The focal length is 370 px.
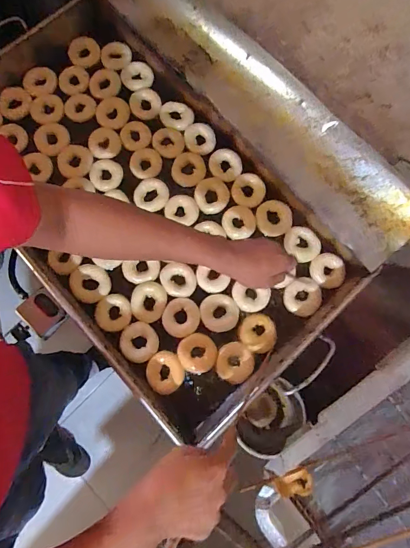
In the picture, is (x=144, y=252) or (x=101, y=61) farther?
(x=101, y=61)

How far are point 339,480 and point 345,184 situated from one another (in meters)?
0.554

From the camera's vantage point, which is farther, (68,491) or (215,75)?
(68,491)

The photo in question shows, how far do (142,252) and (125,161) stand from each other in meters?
0.334

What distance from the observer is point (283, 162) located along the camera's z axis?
0.721m

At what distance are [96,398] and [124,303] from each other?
0.870 metres

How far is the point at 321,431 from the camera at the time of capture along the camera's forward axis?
654 millimetres

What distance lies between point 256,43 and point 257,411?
86.2cm

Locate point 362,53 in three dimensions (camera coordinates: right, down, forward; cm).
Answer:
(22.1, -31.4, 49.4)

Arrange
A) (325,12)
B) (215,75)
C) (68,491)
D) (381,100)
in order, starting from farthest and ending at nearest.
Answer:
(68,491) → (215,75) → (381,100) → (325,12)

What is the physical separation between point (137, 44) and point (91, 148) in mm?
244

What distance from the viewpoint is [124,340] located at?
711mm

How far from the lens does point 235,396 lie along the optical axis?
27.25 inches

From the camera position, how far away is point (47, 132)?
2.442 feet

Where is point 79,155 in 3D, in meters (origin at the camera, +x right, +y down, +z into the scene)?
(-0.273, -0.260, 0.754)

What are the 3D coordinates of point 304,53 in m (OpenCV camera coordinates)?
(0.161, -0.363, 0.569)

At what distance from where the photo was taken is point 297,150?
2.285 feet

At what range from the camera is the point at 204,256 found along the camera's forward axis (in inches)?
20.71

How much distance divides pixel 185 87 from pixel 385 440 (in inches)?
31.39

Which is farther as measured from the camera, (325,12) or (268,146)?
(268,146)

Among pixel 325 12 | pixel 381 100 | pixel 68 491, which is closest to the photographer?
pixel 325 12

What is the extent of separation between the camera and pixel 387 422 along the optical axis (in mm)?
749

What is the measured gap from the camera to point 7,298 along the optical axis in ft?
4.843
